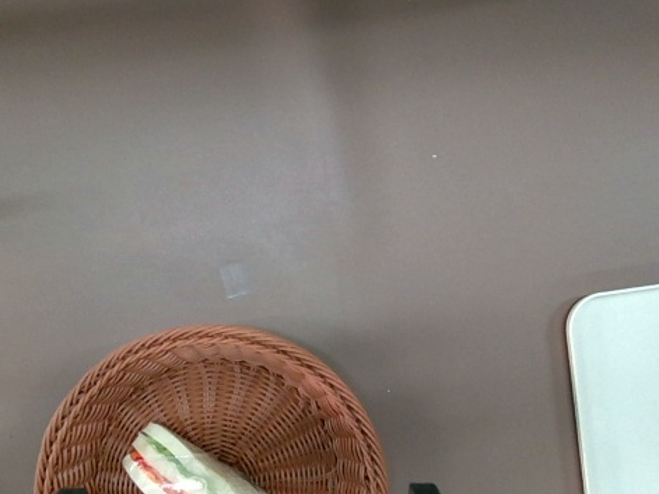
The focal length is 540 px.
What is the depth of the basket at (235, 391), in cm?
45.6
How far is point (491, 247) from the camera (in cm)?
51.3
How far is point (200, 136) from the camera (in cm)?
50.3
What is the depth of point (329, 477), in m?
0.502
